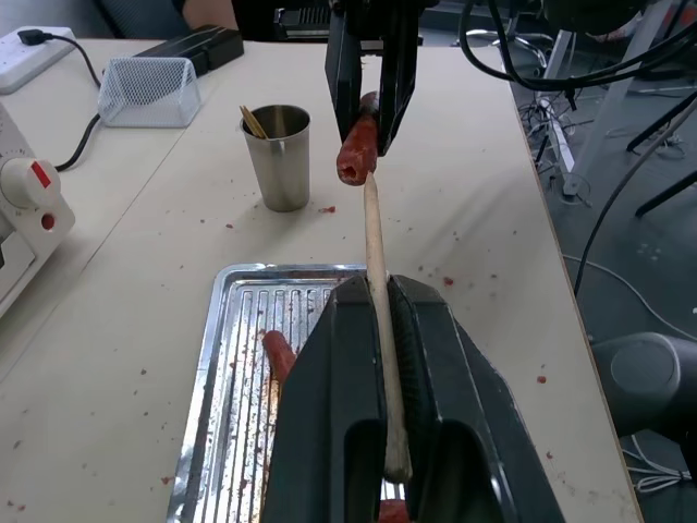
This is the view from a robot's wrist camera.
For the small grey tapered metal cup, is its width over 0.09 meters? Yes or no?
No
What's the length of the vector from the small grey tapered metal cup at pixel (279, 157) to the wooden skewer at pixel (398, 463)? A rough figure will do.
Best guess: 0.32 meters.
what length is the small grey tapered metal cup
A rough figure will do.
0.09 meters end to end.
